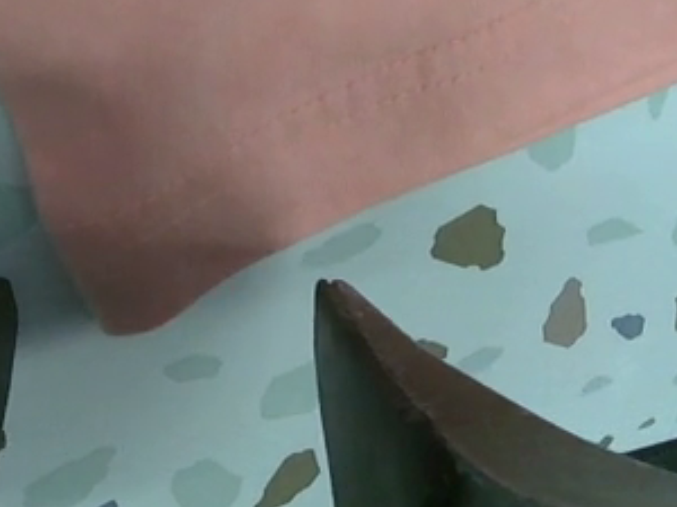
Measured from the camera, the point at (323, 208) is 16.5cm away.
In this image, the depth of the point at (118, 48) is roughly 13.0cm.
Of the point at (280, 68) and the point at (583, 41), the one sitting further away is the point at (583, 41).
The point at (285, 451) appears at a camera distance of 19.9cm.
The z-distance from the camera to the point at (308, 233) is 16.7cm.
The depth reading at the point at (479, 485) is 7.0cm.
